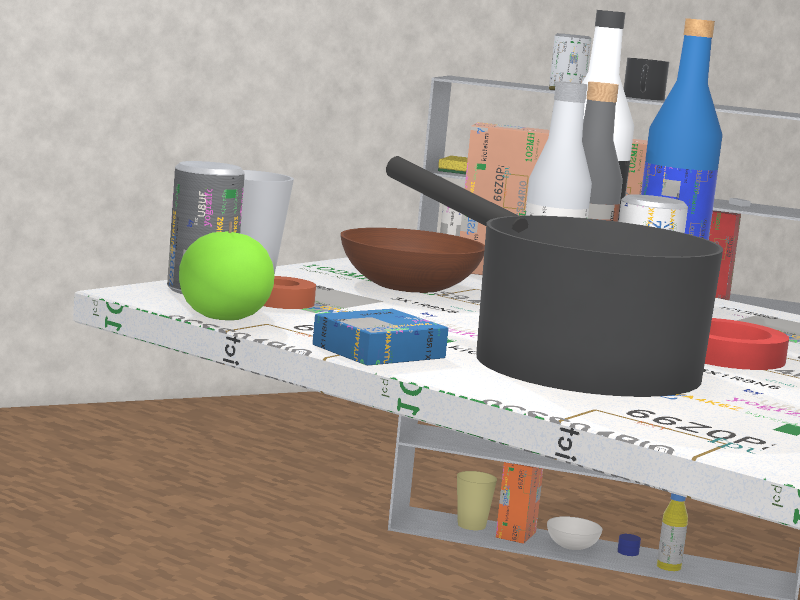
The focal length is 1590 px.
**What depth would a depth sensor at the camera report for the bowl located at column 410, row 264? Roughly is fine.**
The distance between the camera and the bowl located at column 410, row 264 comes out to 1.6 m.

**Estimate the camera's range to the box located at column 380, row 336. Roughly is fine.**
The distance between the camera and the box located at column 380, row 336 comes out to 1.3 m.

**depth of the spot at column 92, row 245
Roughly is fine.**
Seen from the camera, the spot at column 92, row 245 lies at a depth of 4.0 m.

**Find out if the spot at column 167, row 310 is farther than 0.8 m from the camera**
yes

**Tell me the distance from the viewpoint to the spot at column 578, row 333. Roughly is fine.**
Looking through the camera, the spot at column 578, row 333 is about 1.3 m away.

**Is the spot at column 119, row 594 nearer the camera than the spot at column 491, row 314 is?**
no

